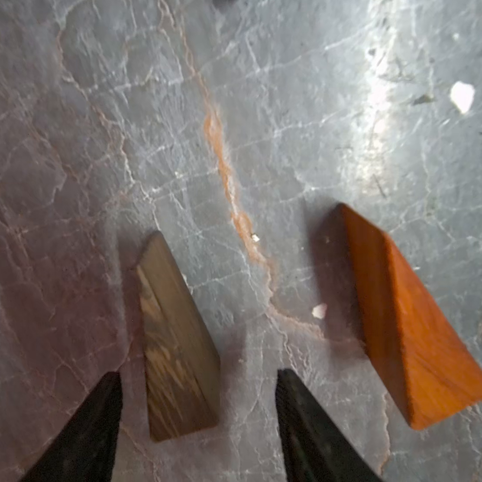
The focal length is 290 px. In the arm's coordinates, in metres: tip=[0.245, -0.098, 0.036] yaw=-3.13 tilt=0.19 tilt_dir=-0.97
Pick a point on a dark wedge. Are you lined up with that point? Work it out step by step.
Dark wedge: at (178, 345)
Where the gripper would land: (199, 385)
Gap right in the image ≈ -0.006 m
Gap up in the image ≈ 0.015 m
Image right, in the arm's axes = (cos(yaw), sin(yaw)) = (cos(-3.13), sin(-3.13)) = (-1.000, -0.012)
Image up, in the arm's axes = (-sin(yaw), cos(yaw)) = (0.012, -1.000)
Move = gap right × image right + gap up × image up = -0.006 × (-1.000, -0.012) + 0.015 × (0.012, -1.000) = (0.006, -0.015) m
Goal = tip + move = (0.245, -0.098) + (0.006, -0.015) = (0.251, -0.113) m
Distance to move = √(0.006² + (-0.015)²) = 0.016 m
Lined up (within 0.02 m)? 0.016 < 0.02, so yes
